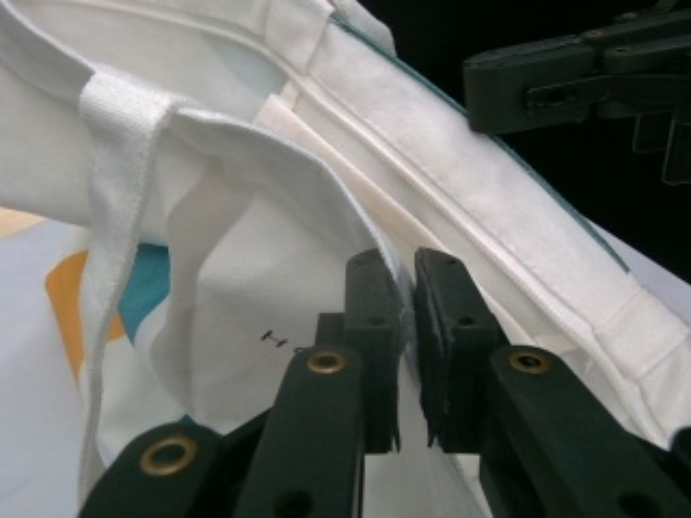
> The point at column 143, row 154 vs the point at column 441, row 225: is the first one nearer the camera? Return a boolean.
true
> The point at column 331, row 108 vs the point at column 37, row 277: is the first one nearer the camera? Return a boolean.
true
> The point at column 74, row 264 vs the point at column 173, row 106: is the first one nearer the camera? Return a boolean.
false
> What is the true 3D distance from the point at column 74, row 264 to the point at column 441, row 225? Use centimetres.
21.3 cm
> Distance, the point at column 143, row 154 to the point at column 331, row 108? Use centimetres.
8.2 cm
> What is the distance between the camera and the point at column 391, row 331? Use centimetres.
7.7 cm
